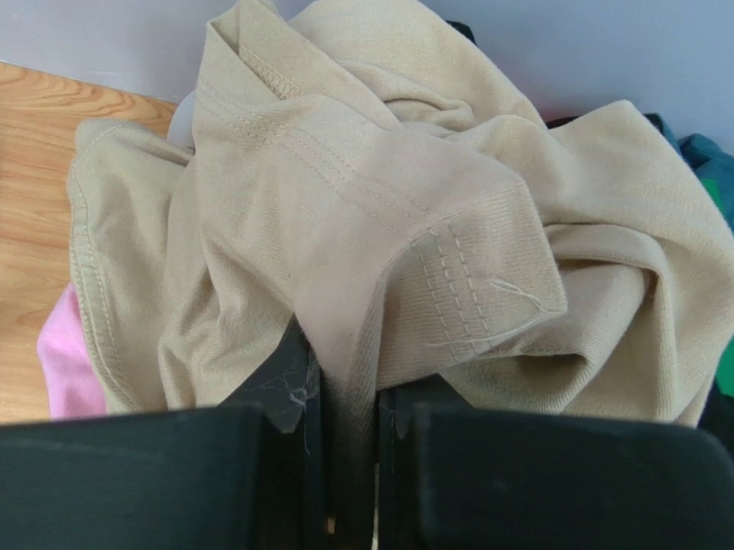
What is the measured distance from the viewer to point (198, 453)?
33mm

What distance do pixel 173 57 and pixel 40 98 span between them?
112 mm

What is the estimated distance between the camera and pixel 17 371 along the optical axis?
1.011ft

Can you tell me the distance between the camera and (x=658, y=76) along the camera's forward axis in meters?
0.25

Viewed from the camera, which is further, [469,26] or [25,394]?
[25,394]

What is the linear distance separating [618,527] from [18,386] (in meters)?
0.37

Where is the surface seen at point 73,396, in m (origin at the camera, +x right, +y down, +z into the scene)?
(-0.126, 0.052, 0.208)

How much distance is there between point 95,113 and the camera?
343 millimetres

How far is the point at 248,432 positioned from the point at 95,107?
0.38 metres

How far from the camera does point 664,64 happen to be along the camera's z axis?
243 millimetres

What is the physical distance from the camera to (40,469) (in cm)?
3.2

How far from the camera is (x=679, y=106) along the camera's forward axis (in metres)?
0.27

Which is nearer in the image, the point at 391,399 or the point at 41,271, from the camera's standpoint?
the point at 391,399

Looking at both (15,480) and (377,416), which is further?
(377,416)

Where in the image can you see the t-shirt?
[360,229]

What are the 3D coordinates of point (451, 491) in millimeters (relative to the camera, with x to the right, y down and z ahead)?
(5, 14, 31)

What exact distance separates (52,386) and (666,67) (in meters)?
0.33

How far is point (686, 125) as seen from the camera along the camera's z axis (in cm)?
29.1
